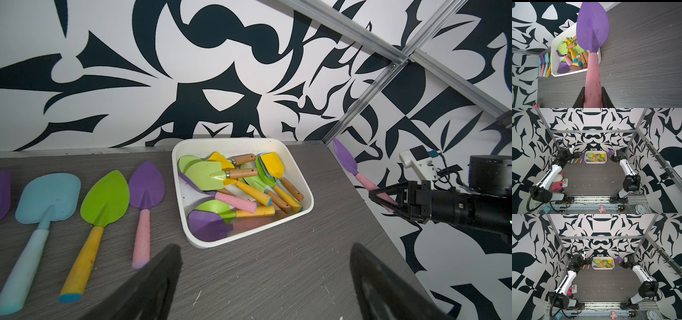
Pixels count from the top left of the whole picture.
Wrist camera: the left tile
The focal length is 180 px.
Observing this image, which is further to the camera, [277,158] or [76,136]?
[277,158]

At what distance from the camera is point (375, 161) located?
0.757 meters

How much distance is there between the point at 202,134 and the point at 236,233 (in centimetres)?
29.9

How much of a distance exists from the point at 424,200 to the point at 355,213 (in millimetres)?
368

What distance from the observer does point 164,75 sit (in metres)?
0.387

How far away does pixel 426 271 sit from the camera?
0.640m

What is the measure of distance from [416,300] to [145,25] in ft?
1.448

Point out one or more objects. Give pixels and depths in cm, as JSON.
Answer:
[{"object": "box", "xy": [306, 211], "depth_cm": 47.9}]

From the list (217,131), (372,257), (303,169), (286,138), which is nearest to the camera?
(372,257)

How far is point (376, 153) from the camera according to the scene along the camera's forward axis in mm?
752

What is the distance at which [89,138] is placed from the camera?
1.368 ft

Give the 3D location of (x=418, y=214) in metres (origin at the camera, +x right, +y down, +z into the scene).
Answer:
(0.296, 0.107, 0.335)

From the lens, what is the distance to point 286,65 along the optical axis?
19.83 inches

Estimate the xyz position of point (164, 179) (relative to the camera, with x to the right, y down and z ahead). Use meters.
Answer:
(-0.237, 0.059, 0.439)

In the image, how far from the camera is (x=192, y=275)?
1.147 feet

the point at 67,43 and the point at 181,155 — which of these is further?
the point at 181,155

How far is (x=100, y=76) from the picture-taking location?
33.9 centimetres

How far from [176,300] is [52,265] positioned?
20.0 cm
